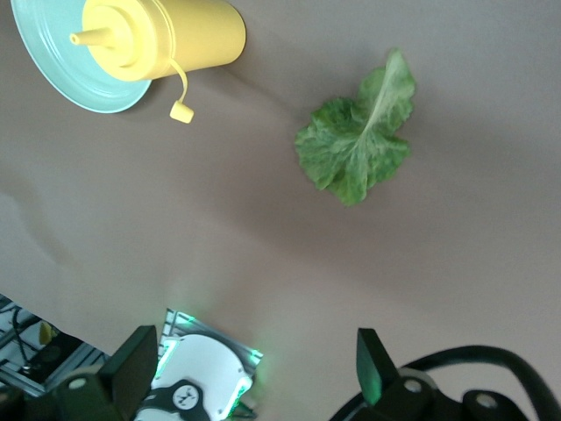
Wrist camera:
- Someone named the side of the lettuce leaf located at (349, 151) that the yellow squeeze bottle located at (138, 39) is on and got it wrong. Which side did they name, right or left?
- Right.
- Suppose the lettuce leaf located at (349, 151) were placed in the yellow squeeze bottle located at (138, 39)'s spot. Would it appear smaller in the camera image than it does now?
- No.
- As seen from the camera, a string stretched from the lettuce leaf located at (349, 151) to the gripper would run in which direction, left or right?
- Left.
